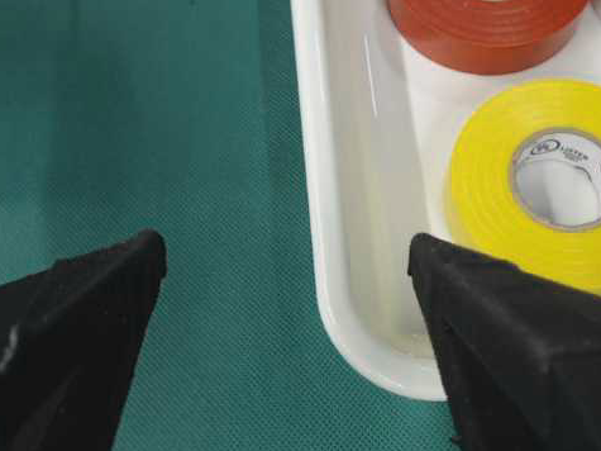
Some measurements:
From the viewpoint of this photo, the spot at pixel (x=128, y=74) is 0.312m away.
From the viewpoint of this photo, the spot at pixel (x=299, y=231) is 0.284m away.
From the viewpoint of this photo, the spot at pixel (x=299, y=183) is 0.292m away.
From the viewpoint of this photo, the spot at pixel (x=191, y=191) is 0.292m away.
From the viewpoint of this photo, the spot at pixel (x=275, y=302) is 0.274m away.
